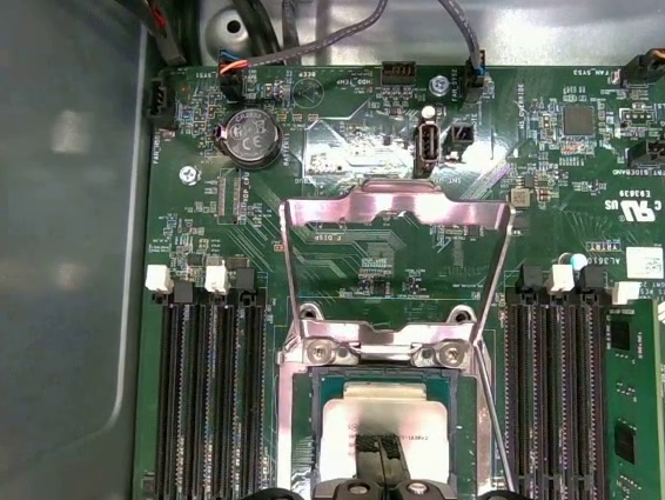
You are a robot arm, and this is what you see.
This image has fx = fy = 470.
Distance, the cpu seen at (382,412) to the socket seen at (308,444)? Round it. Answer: around 3 cm
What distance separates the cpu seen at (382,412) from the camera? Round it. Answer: around 16 cm
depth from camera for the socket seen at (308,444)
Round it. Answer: around 16 cm
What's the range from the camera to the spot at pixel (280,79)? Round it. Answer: around 18 cm
